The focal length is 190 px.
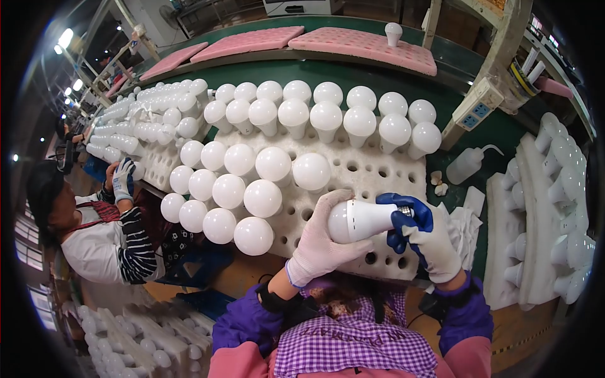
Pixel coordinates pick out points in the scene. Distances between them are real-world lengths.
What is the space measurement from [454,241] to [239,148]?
515 mm

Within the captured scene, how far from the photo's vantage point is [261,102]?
0.396 meters

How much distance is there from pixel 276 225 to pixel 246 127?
26.1 centimetres

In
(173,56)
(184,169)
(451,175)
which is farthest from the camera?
(173,56)

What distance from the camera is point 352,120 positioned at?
1.142 feet

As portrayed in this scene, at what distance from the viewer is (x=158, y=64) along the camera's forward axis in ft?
3.018

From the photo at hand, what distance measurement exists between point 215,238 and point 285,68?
70.2 centimetres

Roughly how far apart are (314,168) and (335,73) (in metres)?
0.512

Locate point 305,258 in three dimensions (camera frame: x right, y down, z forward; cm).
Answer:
(-0.2, 9.8, 24.7)

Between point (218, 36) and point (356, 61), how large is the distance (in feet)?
4.129

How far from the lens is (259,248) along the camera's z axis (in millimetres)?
298

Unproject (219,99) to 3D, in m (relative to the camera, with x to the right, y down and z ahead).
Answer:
(-0.231, -0.228, 0.437)

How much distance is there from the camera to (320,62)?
66.8 centimetres

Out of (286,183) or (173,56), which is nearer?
(286,183)

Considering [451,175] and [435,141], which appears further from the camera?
[451,175]

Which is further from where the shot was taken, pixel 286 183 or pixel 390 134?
pixel 286 183

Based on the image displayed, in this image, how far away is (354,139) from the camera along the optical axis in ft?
1.332

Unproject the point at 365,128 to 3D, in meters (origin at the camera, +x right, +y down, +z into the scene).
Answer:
(0.113, -0.111, 0.350)

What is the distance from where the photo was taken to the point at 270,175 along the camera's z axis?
13.29 inches

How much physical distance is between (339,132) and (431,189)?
0.273 metres

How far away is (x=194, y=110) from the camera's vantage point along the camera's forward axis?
0.521 meters

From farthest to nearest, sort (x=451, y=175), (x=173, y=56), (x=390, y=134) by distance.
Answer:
(x=173, y=56) > (x=451, y=175) > (x=390, y=134)

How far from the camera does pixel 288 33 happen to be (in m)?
0.697
